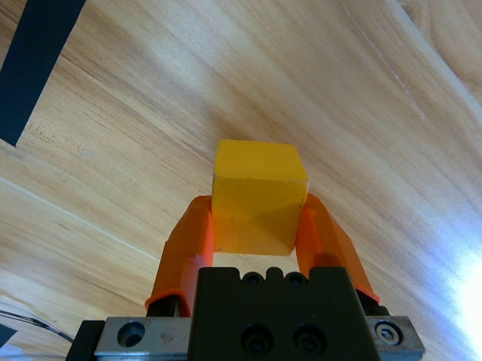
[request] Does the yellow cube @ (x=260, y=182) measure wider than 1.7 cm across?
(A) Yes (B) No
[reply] A
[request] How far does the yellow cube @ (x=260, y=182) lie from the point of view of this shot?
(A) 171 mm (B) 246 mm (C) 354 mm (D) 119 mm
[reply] D
